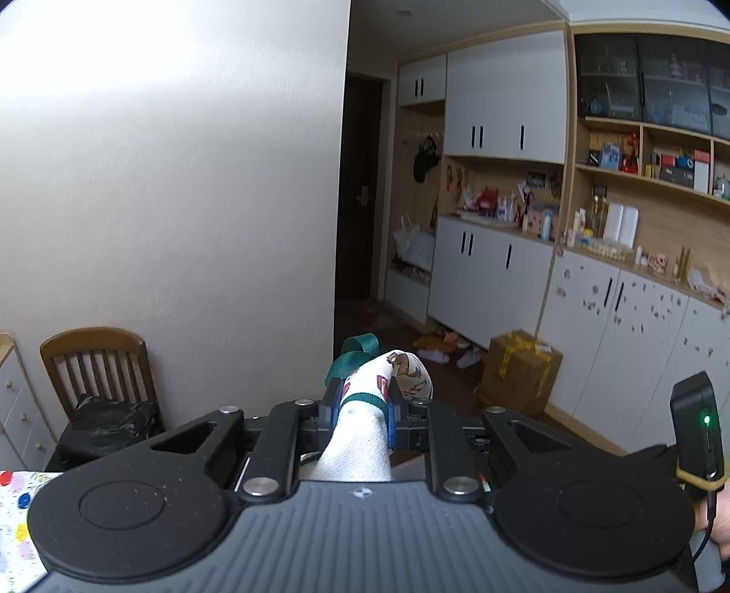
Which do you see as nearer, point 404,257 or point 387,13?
point 387,13

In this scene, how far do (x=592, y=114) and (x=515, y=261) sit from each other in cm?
97.9

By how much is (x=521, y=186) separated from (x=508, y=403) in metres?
1.404

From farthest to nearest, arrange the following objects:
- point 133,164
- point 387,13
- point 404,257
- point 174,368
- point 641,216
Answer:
point 404,257 → point 387,13 → point 641,216 → point 174,368 → point 133,164

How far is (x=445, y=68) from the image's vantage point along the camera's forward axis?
77.00 inches

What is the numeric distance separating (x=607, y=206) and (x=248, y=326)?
1906 millimetres

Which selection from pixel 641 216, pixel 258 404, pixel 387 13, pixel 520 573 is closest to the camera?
pixel 520 573

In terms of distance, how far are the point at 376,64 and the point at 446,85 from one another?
71.1 centimetres

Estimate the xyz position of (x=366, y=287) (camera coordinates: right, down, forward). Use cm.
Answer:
(3.5, -15.5, 316.5)

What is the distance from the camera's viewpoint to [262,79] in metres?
0.868

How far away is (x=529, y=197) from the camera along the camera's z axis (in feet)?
6.483

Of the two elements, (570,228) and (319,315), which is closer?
(319,315)

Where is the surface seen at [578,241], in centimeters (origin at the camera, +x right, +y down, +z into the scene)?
(115.4, -33.2, 155.0)

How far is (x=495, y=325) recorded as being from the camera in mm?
2000

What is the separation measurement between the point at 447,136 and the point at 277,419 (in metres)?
2.407

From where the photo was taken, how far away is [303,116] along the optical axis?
3.218ft

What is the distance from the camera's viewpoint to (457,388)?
1977 mm

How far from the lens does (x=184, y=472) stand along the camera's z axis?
0.184 ft

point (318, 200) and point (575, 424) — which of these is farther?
point (575, 424)

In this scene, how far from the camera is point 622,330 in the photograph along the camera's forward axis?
128.4cm

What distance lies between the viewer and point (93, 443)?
0.699 m

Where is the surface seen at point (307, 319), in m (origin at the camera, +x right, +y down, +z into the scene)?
(-0.202, 0.056, 1.249)

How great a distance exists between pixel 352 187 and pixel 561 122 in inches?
70.31
